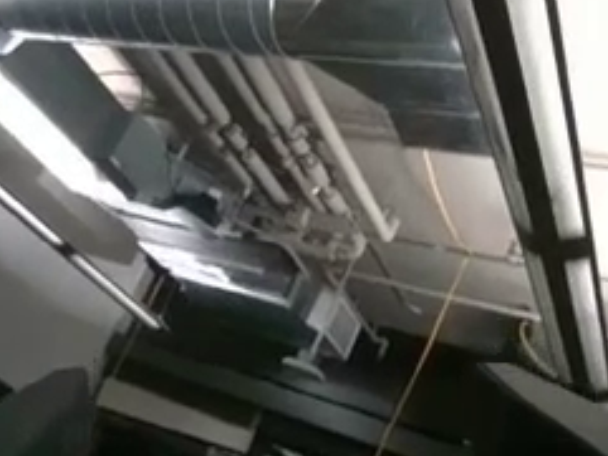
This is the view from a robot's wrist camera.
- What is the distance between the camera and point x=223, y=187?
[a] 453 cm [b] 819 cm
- [a]
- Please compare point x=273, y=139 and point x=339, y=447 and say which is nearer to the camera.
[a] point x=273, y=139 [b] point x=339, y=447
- [a]
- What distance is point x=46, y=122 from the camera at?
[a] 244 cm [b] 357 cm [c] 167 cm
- [b]
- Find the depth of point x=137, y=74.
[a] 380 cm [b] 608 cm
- [a]
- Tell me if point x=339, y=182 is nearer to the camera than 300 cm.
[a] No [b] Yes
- [a]
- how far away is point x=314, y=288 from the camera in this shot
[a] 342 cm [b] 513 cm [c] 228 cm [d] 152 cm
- [b]
